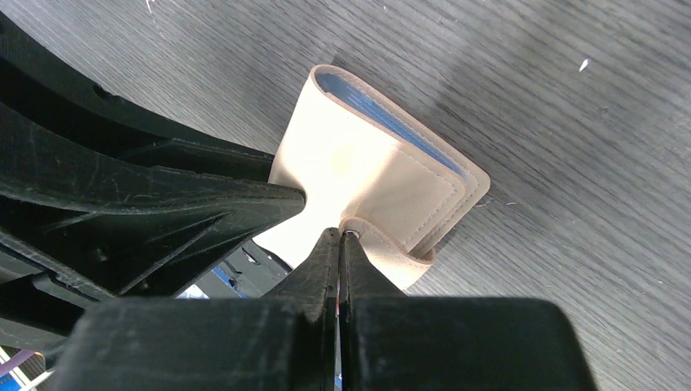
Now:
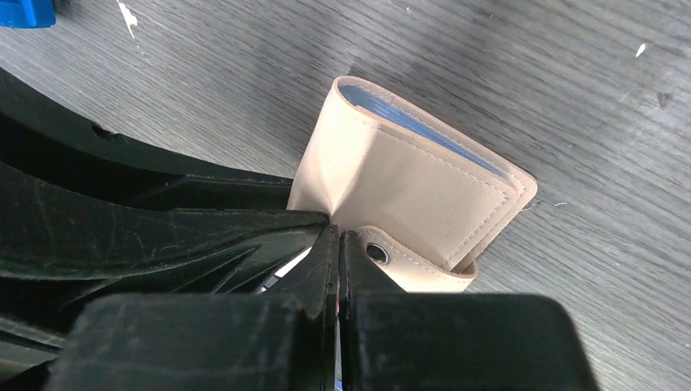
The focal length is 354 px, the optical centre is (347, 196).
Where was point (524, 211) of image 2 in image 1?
[479, 207]
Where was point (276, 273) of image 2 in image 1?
[253, 240]
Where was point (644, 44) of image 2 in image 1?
[586, 60]
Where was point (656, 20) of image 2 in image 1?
[596, 39]
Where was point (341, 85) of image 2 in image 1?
[320, 73]
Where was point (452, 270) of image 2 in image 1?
[409, 253]
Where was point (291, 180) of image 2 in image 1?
[273, 156]
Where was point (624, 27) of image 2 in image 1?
[570, 42]
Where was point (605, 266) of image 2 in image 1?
[549, 267]
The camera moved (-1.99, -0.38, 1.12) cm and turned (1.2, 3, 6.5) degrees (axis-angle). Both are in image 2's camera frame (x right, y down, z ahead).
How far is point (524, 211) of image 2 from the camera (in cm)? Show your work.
In image 1: (479, 207)
Lens distortion: small
Corrected for the turn = (479, 207) rotated by (-1.2, -3, -6.5) degrees = (459, 200)
Shift in x = 459 - 524 = -65 px
Pixels from centre = 459 - 347 = 112 px
Depth = (focal length * move right - pixels from centre * move ahead) / shift = (354 * (-1.99) - 112 * 1.12) / (-65) = (-704.46 - 125.44) / (-65) = -829.9 / (-65) = 12.8 cm
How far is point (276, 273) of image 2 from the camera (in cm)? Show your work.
In image 1: (253, 240)
Lens distortion: small
Corrected for the turn = (253, 240) rotated by (-1.2, -3, -6.5) degrees = (239, 260)
Shift in x = 239 - 276 = -37 px
Pixels from centre = 239 - 347 = -108 px
Depth = (focal length * move right - pixels from centre * move ahead) / shift = (354 * (-1.99) - (-108) * 1.12) / (-37) = (-704.46 - (-120.96)) / (-37) = -583.5 / (-37) = 15.8 cm
